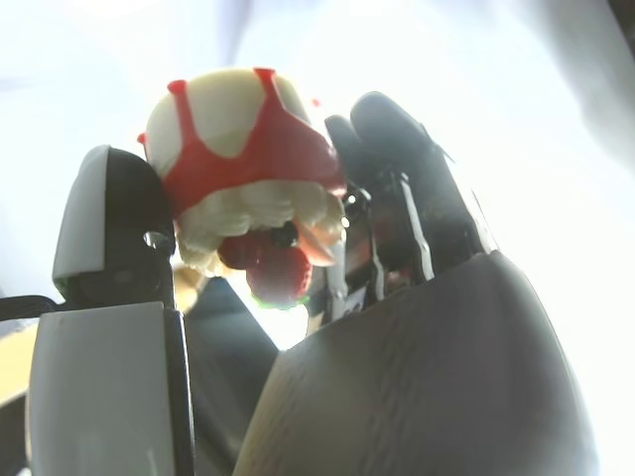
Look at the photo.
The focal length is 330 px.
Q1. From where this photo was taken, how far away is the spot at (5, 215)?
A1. 19.5 cm

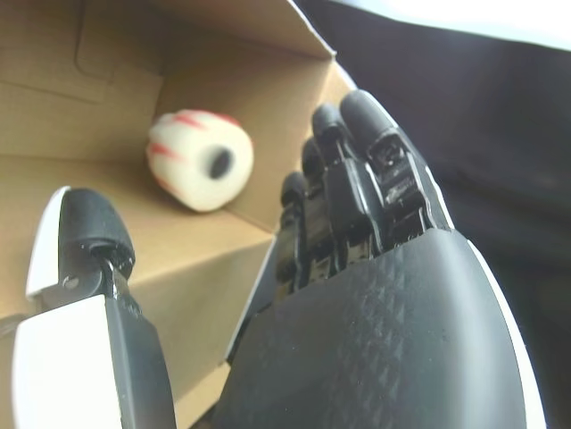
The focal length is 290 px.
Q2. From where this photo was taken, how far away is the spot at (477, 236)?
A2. 70.3 cm

